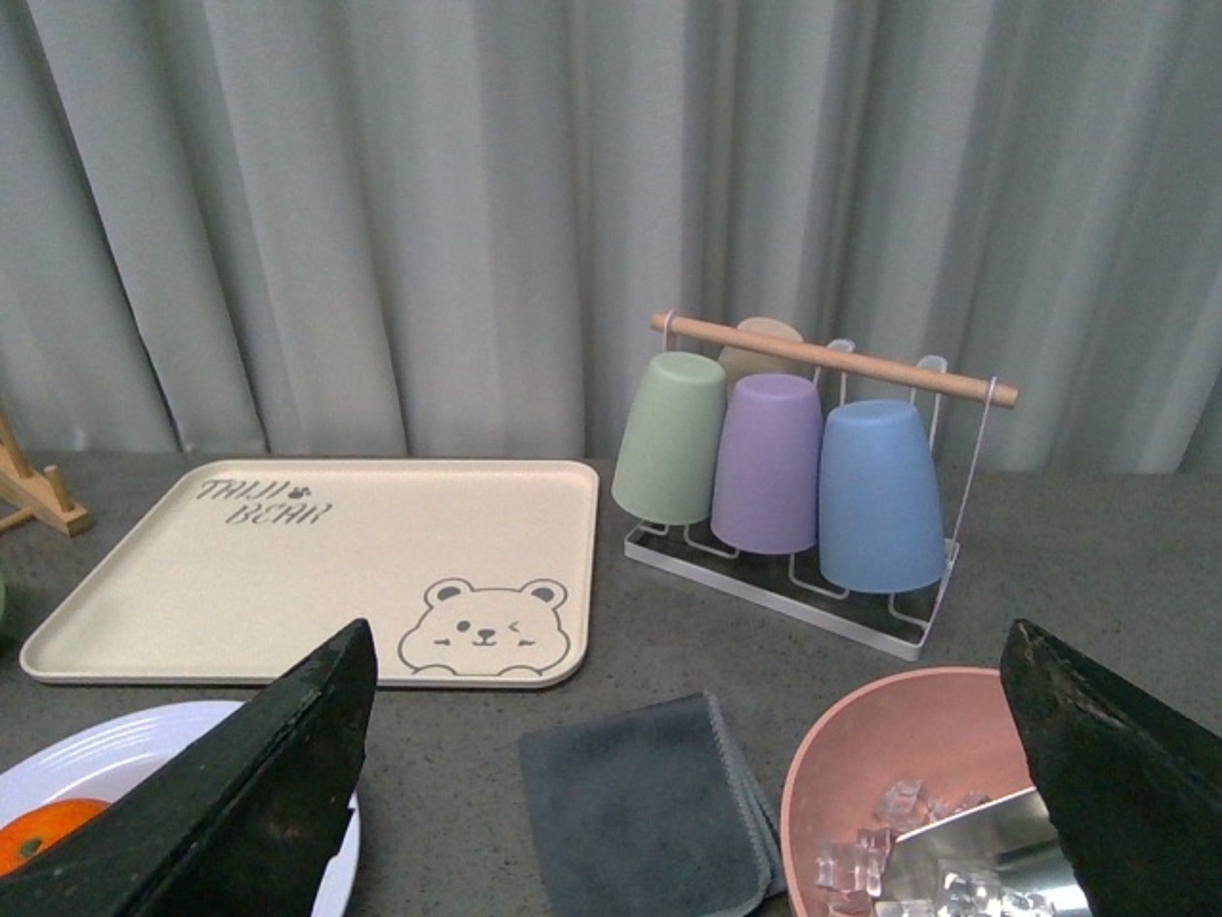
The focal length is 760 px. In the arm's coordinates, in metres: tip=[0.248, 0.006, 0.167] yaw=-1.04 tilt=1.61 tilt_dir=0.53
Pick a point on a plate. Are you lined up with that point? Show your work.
Plate: pixel (100, 763)
Spot straight below the gripper: below the image
Gap right in the image ≈ -0.297 m
Gap up in the image ≈ 0.213 m
Image right, in the arm's axes = (cos(yaw), sin(yaw)) = (cos(-1.04), sin(-1.04)) = (0.506, -0.862)
Image up, in the arm's axes = (-sin(yaw), cos(yaw)) = (0.862, 0.506)
Move = gap right × image right + gap up × image up = -0.297 × (0.506, -0.862) + 0.213 × (0.862, 0.506) = (0.033, 0.364) m
Target = tip + move = (0.248, 0.006) + (0.033, 0.364) = (0.281, 0.370) m
Distance to move = √(0.033² + 0.364²) = 0.365 m
Lined up (within 0.02 m)? 0.365 ≥ 0.02, so no
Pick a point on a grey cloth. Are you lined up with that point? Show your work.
Grey cloth: pixel (652, 812)
Spot straight below the gripper: below the image
Gap right in the image ≈ 0.005 m
Gap up in the image ≈ 0.191 m
Image right, in the arm's axes = (cos(yaw), sin(yaw)) = (cos(-1.04), sin(-1.04)) = (0.506, -0.862)
Image up, in the arm's axes = (-sin(yaw), cos(yaw)) = (0.862, 0.506)
Move = gap right × image right + gap up × image up = 0.005 × (0.506, -0.862) + 0.191 × (0.862, 0.506) = (0.167, 0.092) m
Target = tip + move = (0.248, 0.006) + (0.167, 0.092) = (0.415, 0.098) m
Distance to move = √(0.167² + 0.092²) = 0.191 m
Lined up (within 0.02 m)? 0.191 ≥ 0.02, so no
